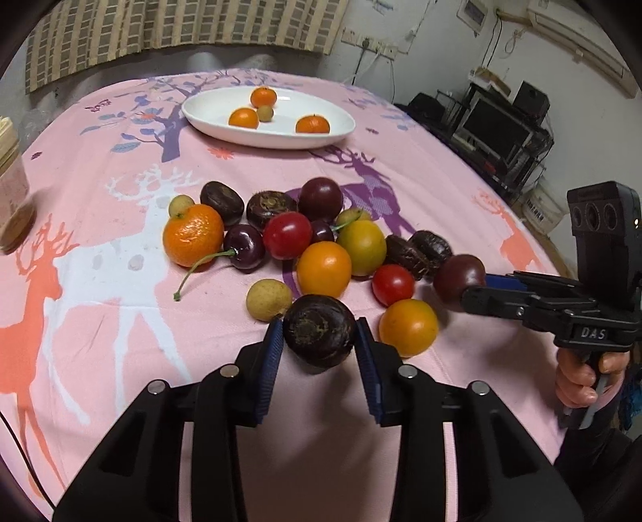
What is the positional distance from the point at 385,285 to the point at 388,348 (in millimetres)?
72

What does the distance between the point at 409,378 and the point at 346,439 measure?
0.067m

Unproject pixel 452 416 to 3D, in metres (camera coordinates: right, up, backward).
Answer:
(0.046, -0.051, -0.063)

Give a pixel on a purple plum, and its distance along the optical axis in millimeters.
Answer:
(458, 279), 139 millimeters

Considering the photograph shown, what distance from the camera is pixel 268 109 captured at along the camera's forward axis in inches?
12.14

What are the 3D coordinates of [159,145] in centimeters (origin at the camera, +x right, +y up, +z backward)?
(-18.9, 14.2, -22.7)

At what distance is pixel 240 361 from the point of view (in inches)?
3.40

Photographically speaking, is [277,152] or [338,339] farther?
[277,152]

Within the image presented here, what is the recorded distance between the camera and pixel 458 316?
18.1 cm

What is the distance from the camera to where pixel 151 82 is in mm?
371

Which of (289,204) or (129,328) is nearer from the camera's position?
(129,328)

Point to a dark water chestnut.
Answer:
(319, 335)

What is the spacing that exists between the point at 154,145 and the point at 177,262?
19.9 cm

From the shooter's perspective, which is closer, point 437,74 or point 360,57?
point 360,57

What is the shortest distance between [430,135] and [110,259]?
0.630 metres

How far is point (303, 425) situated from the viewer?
0.108 metres

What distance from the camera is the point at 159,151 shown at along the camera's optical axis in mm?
219

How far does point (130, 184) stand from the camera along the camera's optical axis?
178 millimetres

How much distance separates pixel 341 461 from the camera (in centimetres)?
9.8
